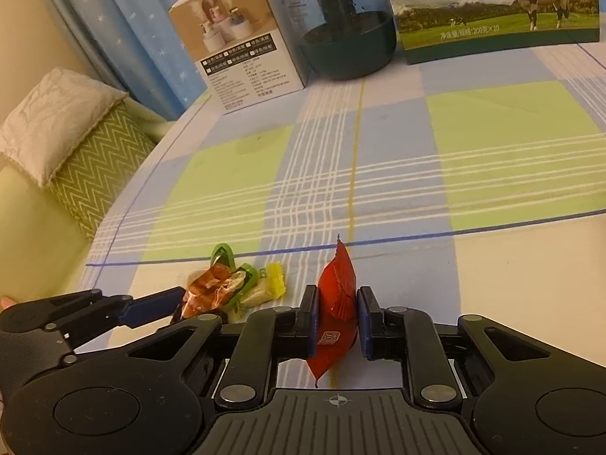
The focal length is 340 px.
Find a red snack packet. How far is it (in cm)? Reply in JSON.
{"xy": [337, 283], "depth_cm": 14.0}
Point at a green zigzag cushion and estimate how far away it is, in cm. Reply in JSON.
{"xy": [105, 161], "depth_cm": 90.8}
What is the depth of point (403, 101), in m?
0.34
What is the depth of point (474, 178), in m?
0.24
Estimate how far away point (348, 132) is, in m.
0.33
